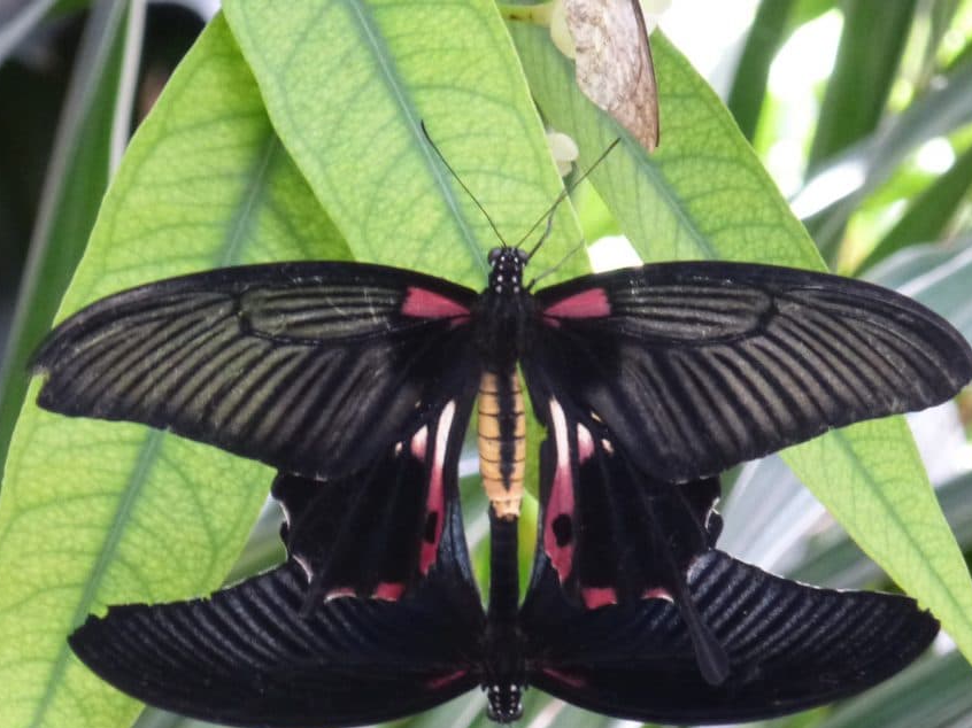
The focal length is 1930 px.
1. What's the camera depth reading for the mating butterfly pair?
260 millimeters.
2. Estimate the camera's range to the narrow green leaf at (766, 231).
The depth is 253 millimeters.
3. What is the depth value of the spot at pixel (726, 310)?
240 millimeters from the camera.
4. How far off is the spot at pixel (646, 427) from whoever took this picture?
The spot at pixel (646, 427) sits about 252 millimeters away.
